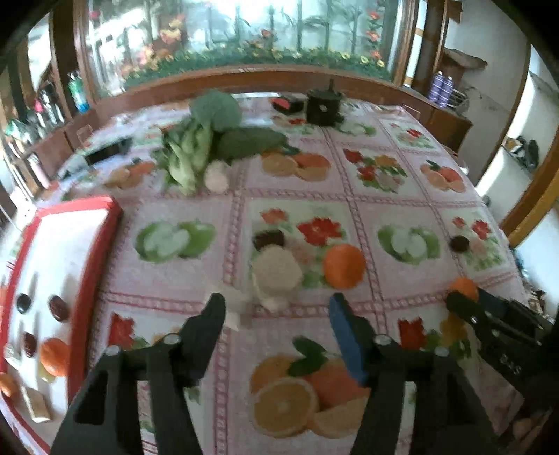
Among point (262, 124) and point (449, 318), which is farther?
point (262, 124)

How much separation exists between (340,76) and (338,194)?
103.7 cm

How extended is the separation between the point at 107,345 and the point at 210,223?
151 mm

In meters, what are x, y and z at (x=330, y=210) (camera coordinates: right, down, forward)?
(0.056, -0.032, 0.214)

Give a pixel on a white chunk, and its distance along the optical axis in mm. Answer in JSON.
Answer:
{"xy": [231, 305], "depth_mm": 147}

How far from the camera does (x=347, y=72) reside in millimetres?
849

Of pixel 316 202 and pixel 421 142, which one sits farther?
pixel 421 142

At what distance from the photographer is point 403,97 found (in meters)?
0.873

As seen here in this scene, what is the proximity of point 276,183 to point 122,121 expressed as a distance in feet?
1.527

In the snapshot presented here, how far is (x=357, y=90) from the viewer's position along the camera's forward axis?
89.6cm

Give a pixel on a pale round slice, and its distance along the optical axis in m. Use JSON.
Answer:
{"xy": [276, 270], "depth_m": 0.143}

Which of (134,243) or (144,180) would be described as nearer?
(134,243)

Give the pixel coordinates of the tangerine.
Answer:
[463, 287]

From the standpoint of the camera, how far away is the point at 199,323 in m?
0.085

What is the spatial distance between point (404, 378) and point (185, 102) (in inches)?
22.27

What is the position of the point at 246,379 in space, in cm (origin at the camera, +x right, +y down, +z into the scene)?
(-2.0, 9.4, 12.4)

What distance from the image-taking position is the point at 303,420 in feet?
0.353

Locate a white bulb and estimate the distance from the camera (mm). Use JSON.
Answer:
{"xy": [217, 175], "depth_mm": 207}

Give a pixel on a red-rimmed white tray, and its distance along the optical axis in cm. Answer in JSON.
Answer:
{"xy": [94, 266], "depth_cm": 14.3}

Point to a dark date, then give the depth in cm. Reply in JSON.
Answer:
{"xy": [268, 239], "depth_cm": 17.5}

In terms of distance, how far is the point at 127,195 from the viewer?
0.730ft

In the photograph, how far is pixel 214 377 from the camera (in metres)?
0.123

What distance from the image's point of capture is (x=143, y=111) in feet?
1.276
